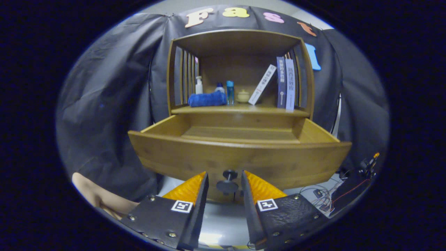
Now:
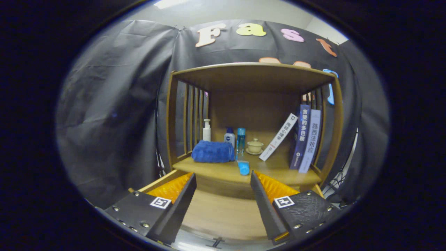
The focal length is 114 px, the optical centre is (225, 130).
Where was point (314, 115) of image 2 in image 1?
[288, 62]
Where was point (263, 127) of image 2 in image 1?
[248, 82]
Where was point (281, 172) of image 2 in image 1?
[270, 109]
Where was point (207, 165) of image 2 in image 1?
[203, 107]
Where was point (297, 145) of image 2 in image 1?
[279, 86]
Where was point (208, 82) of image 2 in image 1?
[199, 47]
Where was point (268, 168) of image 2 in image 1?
[258, 108]
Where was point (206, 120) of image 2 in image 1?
[198, 78]
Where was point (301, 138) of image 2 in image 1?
[281, 80]
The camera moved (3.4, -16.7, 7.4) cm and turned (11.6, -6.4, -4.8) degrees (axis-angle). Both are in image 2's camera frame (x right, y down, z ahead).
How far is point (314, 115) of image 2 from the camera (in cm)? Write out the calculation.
In image 1: (288, 62)
Lens distortion: too large to triangulate
Estimated depth ≈ 28.2 cm
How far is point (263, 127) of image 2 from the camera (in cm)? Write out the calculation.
In image 1: (248, 82)
Lens distortion: too large to triangulate
Estimated depth ≈ 60.3 cm
